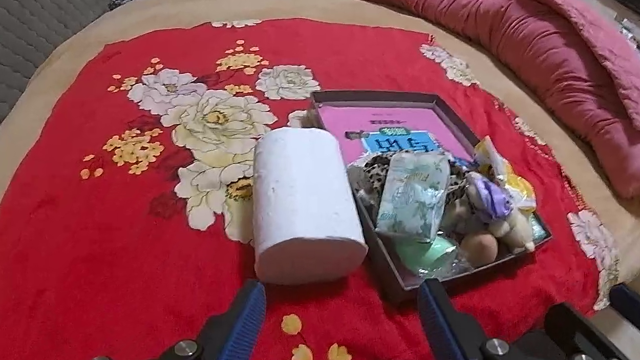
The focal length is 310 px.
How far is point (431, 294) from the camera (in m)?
0.10
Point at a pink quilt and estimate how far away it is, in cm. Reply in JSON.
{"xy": [570, 55], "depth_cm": 56.7}
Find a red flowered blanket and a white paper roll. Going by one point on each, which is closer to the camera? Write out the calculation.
Red flowered blanket: at (121, 235), depth ≈ 25.9 cm
White paper roll: at (308, 237), depth ≈ 22.0 cm
Compare the depths: 22.0 < 25.9
Closer to the camera: white paper roll
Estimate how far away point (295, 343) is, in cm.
23.2
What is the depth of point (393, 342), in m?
0.24
